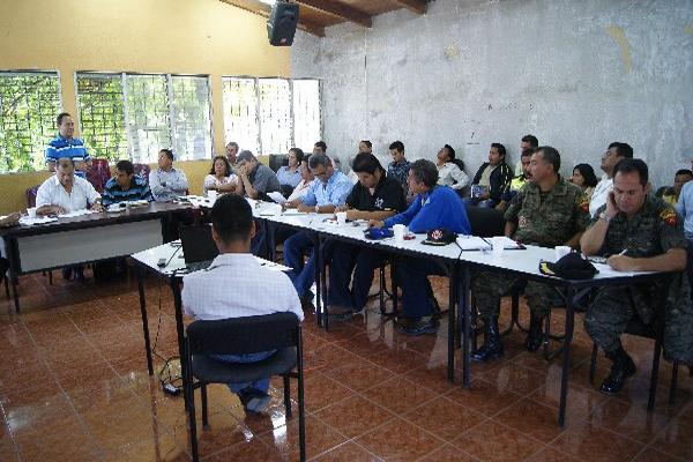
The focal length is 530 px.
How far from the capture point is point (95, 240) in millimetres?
4922

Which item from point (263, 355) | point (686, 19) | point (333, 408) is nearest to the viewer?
point (263, 355)

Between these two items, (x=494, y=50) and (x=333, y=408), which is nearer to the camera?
(x=333, y=408)

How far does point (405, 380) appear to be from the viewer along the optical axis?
124 inches

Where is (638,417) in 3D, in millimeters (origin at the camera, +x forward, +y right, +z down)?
(2676, 1461, 935)

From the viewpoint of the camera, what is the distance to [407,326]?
3.98 metres

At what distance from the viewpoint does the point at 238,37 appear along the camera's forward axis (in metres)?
8.83

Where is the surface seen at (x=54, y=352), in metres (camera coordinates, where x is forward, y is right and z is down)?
(3.69, -2.01, 0.84)

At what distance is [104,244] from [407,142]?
15.8 ft

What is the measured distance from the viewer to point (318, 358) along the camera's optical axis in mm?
3506

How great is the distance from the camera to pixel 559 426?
103 inches

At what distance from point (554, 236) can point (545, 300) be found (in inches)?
17.6

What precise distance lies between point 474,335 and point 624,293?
105cm

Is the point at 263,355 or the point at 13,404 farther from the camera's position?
the point at 13,404

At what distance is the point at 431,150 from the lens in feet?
25.9

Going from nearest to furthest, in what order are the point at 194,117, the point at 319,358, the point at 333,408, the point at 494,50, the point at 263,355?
the point at 263,355 < the point at 333,408 < the point at 319,358 < the point at 494,50 < the point at 194,117

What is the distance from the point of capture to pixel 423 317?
398cm

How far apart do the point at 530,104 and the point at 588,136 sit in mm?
844

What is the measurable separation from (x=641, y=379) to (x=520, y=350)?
0.72m

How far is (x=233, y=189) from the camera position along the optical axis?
6465 millimetres

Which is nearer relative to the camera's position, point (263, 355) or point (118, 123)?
point (263, 355)

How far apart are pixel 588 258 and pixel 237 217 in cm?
191

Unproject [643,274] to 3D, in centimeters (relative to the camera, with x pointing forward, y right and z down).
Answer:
(256, 143, 21)
